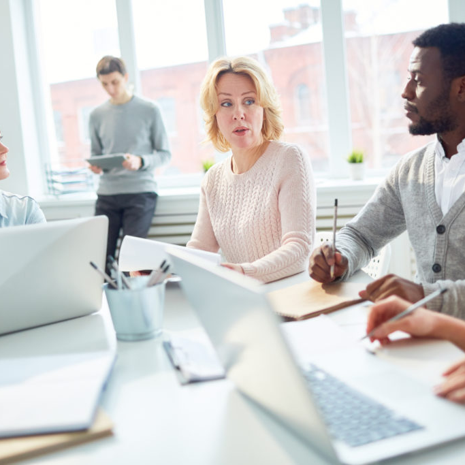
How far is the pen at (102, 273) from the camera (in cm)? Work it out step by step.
Edges: (89, 263), (117, 288)
Real span across the line of sight ≈ 7.5 cm
Span in pixels = √((117 - 89)² + (288 - 263)²) = 38 px
Focal length ≈ 610 px
Depth = focal length × real span / span in pixels = 610 × 7.5 / 38 = 120.4 cm
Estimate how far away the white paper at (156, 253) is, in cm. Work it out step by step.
Edges: (118, 256), (221, 256)
Real span across the line of sight ≈ 24.0 cm
Span in pixels = 221 - 118 = 103 px
Depth = focal length × real span / span in pixels = 610 × 24.0 / 103 = 142.1 cm
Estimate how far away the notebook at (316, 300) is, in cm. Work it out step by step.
Edges: (274, 309), (364, 285)
Real span across the line of sight ≈ 20.4 cm
Span in pixels = √((364 - 274)² + (309 - 285)²) = 93 px
Depth = focal length × real span / span in pixels = 610 × 20.4 / 93 = 133.8 cm
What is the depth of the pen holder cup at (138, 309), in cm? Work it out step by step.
Edges: (135, 277), (134, 341)
Real span across the line of sight ≈ 12.1 cm
Span in pixels = √((135 - 134)² + (341 - 277)²) = 64 px
Depth = focal length × real span / span in pixels = 610 × 12.1 / 64 = 115.3 cm
